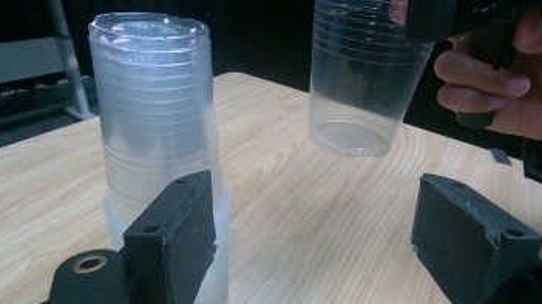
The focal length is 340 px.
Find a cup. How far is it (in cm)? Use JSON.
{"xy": [366, 64], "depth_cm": 15.6}
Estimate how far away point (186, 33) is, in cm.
14.1
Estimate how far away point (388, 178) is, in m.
0.411
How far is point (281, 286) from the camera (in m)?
0.263
